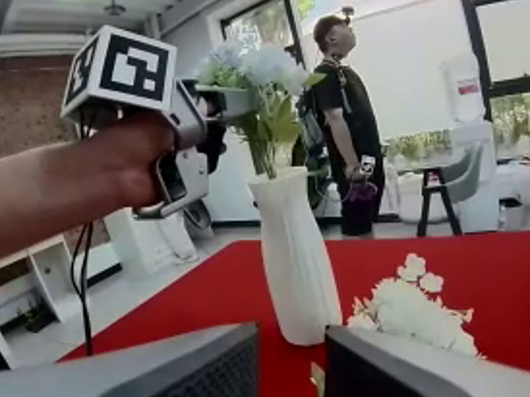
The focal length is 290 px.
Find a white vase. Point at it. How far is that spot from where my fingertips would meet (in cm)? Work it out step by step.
Where the fingertips would meet: at (278, 323), depth ≈ 10.7 cm
White vase: at (296, 262), depth ≈ 35.6 cm
Forward = object depth - fingertip depth = 35.6 - 10.7 = 24.9 cm
Right of the fingertips ≈ 0.7 cm
Down from the fingertips ≈ 4.2 cm
Straight-line distance = sqrt(forward^2 + right^2 + down^2) = sqrt(24.9^2 + 0.7^2 + 4.2^2) = 25.3 cm
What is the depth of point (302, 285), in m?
0.36
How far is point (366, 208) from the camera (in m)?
1.58
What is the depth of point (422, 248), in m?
0.57
